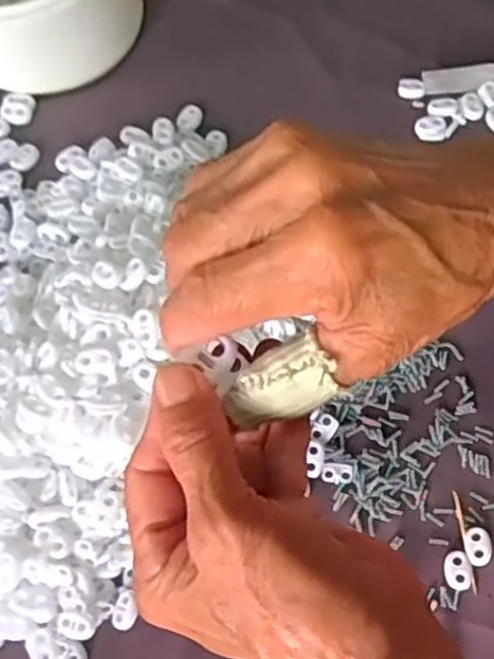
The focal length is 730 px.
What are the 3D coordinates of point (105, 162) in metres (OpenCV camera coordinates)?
(-0.090, -0.106, 0.567)

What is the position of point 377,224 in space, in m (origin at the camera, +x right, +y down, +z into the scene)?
(0.036, -0.027, 0.206)

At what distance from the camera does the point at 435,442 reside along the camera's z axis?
1.421 feet

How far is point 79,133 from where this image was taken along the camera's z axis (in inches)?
23.73

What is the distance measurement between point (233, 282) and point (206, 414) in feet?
0.13

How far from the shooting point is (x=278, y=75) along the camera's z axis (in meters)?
0.60

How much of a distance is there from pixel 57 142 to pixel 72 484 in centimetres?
28.0

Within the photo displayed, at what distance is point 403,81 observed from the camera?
0.58 metres

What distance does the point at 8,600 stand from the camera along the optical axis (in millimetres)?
408

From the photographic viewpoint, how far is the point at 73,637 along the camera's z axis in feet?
1.31

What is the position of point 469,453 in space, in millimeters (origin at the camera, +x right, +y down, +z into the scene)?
(135, 75, 426)

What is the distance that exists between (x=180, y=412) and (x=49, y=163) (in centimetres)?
40.8

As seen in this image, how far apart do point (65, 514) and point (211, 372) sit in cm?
22.5

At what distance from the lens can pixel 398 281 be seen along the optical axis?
212 mm

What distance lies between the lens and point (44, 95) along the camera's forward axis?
0.62 metres

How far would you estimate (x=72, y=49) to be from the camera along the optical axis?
60.7 centimetres
